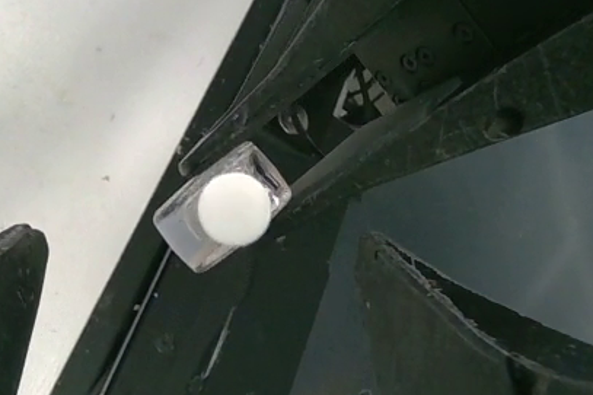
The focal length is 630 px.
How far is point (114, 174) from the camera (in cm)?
48.6
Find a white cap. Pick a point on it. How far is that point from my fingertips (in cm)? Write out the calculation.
Where the fingertips would meet: at (196, 242), depth ≈ 14.9 cm
White cap: at (236, 203), depth ≈ 12.9 cm
Forward = object depth − fingertip depth = 12.9 − 14.9 = -2.0 cm
Right of the fingertips ≈ 0.9 cm
Down from the fingertips ≈ -1.0 cm
Straight-line distance = √(forward² + right² + down²) = √((-2.0)² + 0.9² + (-1.0)²) = 2.4 cm
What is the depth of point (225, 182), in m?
0.130
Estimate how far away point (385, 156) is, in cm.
16.6
